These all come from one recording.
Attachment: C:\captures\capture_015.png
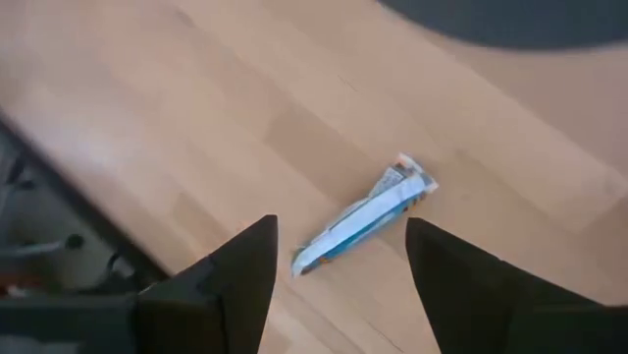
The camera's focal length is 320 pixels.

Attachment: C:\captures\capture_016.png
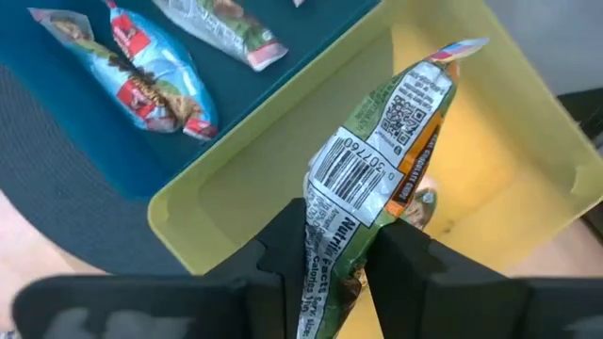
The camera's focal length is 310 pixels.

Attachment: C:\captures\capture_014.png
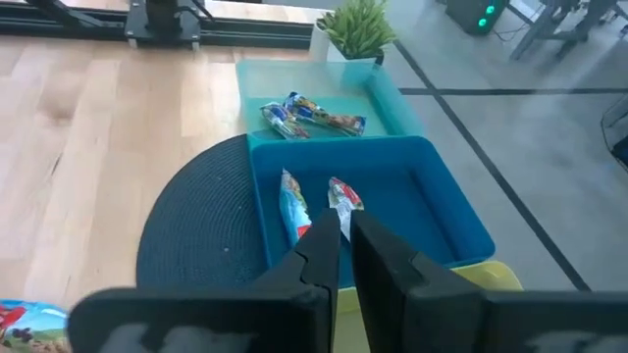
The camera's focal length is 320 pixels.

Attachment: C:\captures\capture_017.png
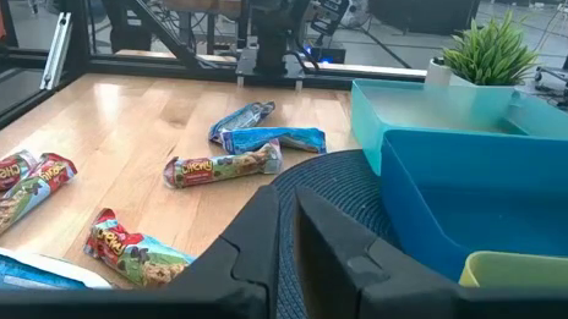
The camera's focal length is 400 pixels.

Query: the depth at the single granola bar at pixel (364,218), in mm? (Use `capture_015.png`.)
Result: 250
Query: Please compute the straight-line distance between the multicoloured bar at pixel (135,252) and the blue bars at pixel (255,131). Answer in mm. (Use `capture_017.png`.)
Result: 241
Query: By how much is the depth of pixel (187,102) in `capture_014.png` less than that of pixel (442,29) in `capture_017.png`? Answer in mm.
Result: 4724
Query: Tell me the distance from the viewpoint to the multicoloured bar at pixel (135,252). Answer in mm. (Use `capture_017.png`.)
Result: 289
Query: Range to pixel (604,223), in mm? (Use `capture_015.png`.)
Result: 217
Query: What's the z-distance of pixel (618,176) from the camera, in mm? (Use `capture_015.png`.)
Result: 211
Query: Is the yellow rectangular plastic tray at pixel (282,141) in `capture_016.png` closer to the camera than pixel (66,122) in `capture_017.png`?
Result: yes
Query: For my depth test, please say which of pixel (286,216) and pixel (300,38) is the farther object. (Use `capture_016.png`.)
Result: pixel (300,38)
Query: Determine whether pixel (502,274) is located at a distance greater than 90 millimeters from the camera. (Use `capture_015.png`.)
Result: no
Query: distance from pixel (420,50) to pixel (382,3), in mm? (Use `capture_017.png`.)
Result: 908
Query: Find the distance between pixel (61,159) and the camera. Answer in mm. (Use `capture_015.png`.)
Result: 402
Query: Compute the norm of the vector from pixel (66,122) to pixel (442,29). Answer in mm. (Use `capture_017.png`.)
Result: 5535
